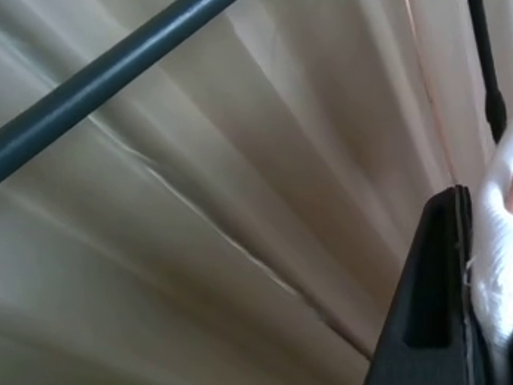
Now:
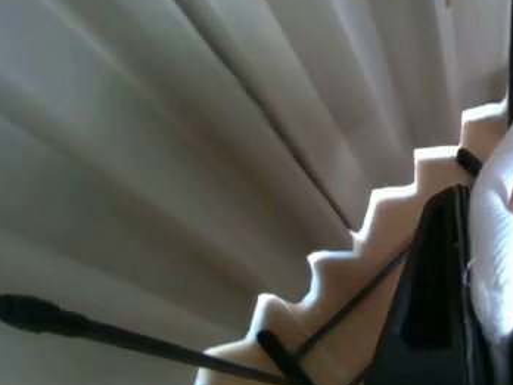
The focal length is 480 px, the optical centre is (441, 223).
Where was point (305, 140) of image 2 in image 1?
[335, 307]
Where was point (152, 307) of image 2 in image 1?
out of view
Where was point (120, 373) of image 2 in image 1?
out of view
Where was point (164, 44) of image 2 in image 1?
[206, 266]
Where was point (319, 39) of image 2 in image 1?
[334, 219]
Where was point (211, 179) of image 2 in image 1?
[255, 365]
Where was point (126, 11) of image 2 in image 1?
[174, 250]
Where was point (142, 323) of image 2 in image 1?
out of view
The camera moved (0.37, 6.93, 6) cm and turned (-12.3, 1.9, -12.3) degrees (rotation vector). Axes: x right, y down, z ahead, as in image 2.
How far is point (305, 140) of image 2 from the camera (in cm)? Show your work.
Match in image 1: (335, 307)
Lens distortion: small
With the camera's turn undone = (335, 307) rotated by (12.3, -1.9, 12.3) degrees = (315, 178)
Disparity in y = 178 - 140 = 38 px
Pixels from centre = 178 - 223 = -45 px
Depth = (focal length * move down - pixels from centre * move ahead) / disparity = (480 * 6.93 - (-45) * 6) / 38 = (3326.4 - (-270)) / 38 = 3596.4 / 38 = 94.6 cm
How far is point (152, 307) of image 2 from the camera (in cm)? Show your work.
Match in image 1: out of view, so can't triangulate
Depth by eye: about 95.8 cm
